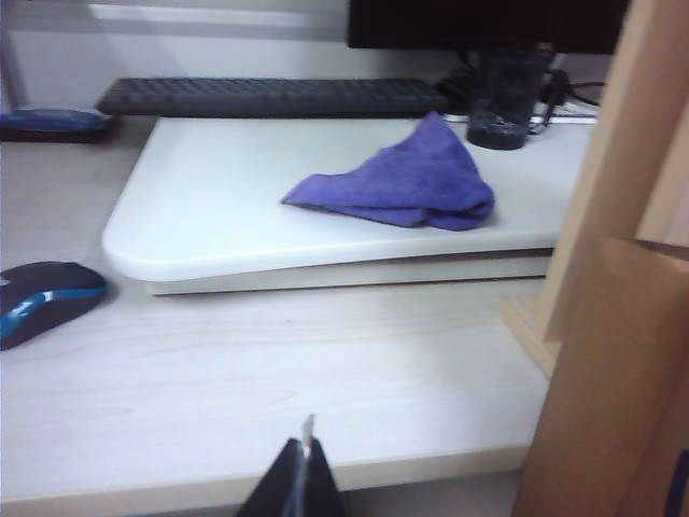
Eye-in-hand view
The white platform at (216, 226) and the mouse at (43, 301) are 0.13 m apart.
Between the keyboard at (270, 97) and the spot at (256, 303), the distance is 0.33 m.
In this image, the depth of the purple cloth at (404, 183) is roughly 0.39 m.
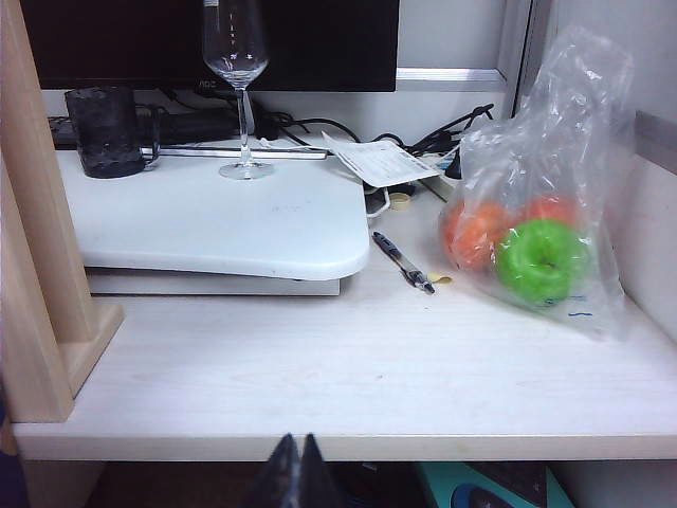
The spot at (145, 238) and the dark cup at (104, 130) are 0.20 m apart.
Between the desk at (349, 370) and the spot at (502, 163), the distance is 0.24 m.
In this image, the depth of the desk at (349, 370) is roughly 0.38 m.
